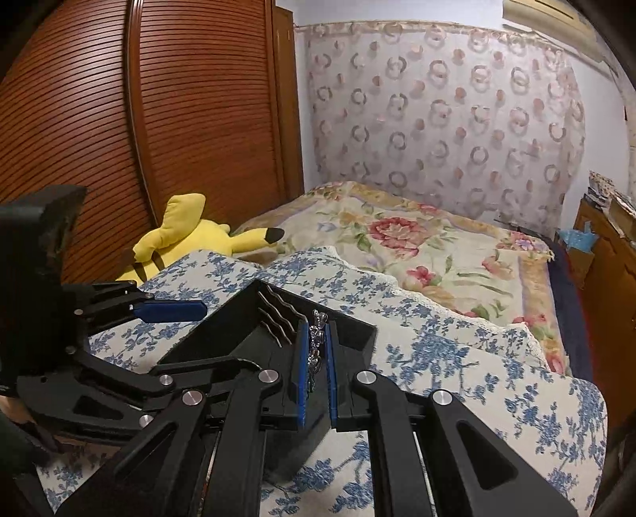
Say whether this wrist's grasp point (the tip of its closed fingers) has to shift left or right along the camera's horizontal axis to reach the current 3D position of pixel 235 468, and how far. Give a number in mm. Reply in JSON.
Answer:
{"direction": "left", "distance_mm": 21}

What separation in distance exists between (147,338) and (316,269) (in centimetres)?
48.9

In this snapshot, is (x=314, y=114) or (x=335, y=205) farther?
(x=314, y=114)

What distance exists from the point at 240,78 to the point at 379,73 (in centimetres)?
121.2

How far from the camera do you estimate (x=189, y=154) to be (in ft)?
2.483

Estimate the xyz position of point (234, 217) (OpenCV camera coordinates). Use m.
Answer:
(-0.375, -0.231, 1.065)

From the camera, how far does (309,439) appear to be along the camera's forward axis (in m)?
0.120

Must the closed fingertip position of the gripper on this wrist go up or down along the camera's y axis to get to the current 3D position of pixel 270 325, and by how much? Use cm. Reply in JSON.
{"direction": "down", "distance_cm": 2.2}

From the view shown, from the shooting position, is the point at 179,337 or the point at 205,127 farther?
the point at 205,127

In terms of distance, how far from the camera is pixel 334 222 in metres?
1.045

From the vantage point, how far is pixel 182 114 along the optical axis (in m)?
0.663

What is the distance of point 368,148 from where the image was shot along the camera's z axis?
1.820 m

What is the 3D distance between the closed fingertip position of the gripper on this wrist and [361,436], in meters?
0.105

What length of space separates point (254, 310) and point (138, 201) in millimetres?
766

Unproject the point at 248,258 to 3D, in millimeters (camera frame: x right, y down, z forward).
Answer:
(-208, -30, 731)

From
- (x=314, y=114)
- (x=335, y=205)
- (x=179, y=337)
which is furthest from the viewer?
(x=314, y=114)

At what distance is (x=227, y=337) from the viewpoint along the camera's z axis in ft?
0.719

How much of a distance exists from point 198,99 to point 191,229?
55.7 cm

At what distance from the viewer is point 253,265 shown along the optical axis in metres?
0.358

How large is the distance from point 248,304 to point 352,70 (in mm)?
2074

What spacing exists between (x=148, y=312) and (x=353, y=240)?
0.843 meters

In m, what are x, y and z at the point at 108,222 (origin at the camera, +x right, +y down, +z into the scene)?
(-0.700, -0.153, 0.593)

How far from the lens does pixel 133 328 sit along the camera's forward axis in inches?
10.14

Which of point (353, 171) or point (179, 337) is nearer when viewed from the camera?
point (179, 337)

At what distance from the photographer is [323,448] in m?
0.152

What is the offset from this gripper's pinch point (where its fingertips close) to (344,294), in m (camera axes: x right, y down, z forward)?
(0.070, 0.032, 0.502)

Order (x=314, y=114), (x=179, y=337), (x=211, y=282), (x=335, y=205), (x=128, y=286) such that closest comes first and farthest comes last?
(x=128, y=286)
(x=179, y=337)
(x=211, y=282)
(x=335, y=205)
(x=314, y=114)
